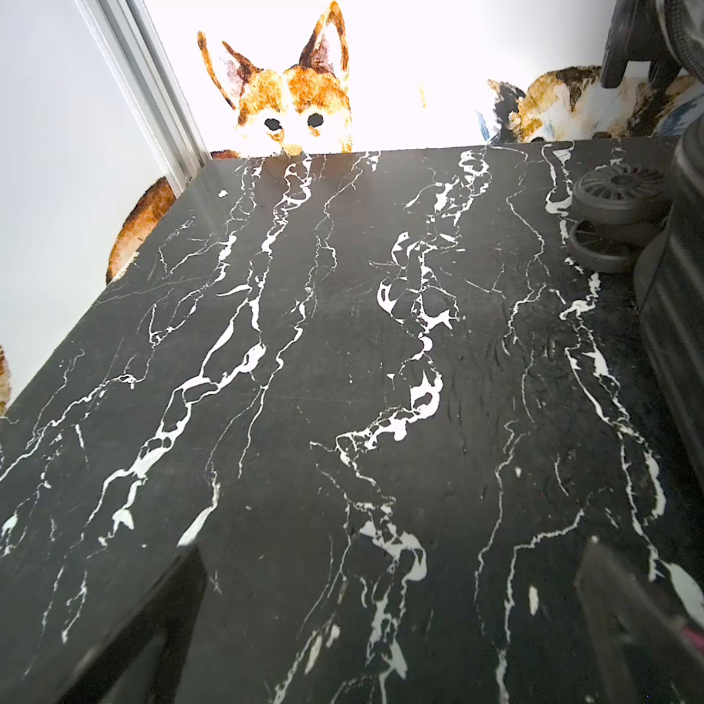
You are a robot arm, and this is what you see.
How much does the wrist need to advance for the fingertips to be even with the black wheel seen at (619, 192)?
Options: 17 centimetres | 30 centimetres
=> 17 centimetres
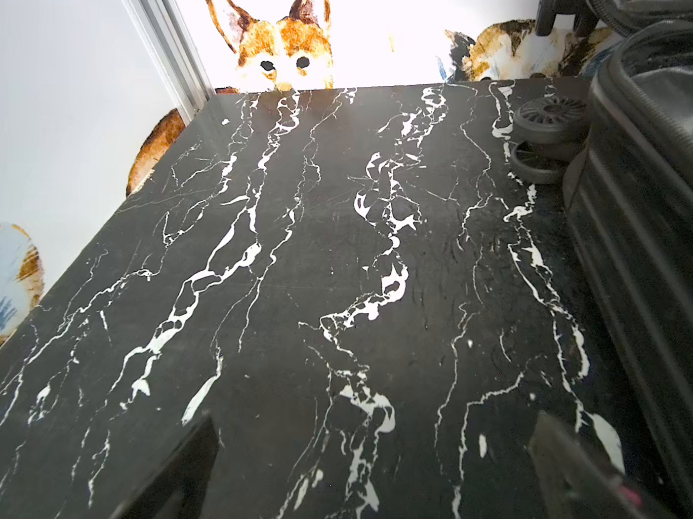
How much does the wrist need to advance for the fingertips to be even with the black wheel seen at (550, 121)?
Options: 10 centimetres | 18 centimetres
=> 18 centimetres
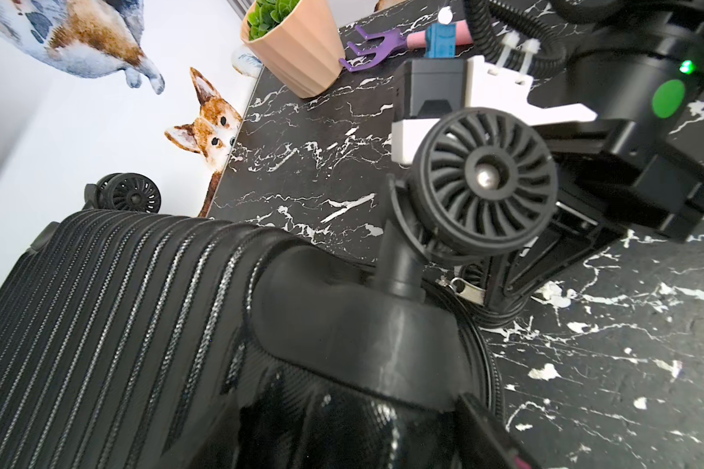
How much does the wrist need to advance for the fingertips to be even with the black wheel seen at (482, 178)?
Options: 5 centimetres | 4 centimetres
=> 4 centimetres
